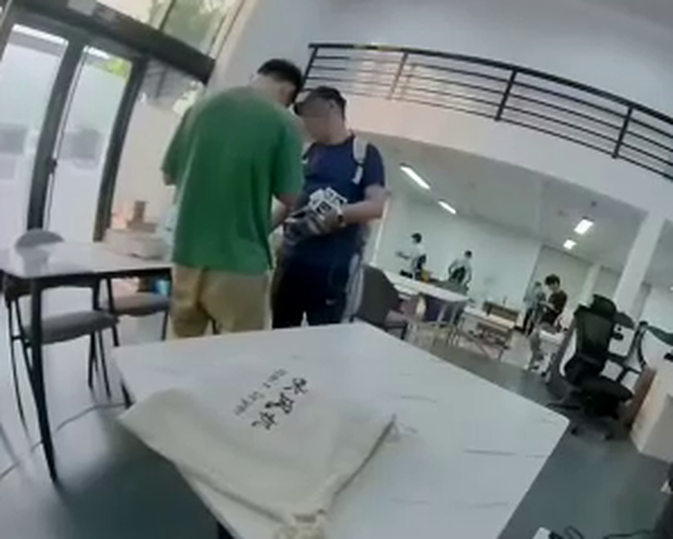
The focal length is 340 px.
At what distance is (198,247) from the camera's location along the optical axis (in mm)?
1362

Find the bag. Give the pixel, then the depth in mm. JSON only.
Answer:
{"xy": [268, 426], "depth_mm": 421}

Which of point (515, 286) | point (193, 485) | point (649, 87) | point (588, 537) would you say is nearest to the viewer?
point (193, 485)

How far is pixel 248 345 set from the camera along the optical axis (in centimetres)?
78.5

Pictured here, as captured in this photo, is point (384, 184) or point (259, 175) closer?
point (259, 175)

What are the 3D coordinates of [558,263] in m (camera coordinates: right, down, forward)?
(3.459, -0.282, 4.831)

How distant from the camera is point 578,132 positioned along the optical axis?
3633 millimetres

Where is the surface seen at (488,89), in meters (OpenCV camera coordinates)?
(1.744, -2.496, 4.271)

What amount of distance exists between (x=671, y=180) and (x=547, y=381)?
3.02m

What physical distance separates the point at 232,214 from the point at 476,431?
1146mm

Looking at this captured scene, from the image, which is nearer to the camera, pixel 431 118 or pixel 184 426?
pixel 184 426

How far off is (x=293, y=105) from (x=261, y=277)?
30.76 inches

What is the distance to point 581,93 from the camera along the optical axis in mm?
3663

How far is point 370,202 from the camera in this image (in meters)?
1.67

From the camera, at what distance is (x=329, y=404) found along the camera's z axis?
458 millimetres

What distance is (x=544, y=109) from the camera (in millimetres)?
3899

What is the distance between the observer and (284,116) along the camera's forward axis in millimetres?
1372

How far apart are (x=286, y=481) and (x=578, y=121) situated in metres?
4.93
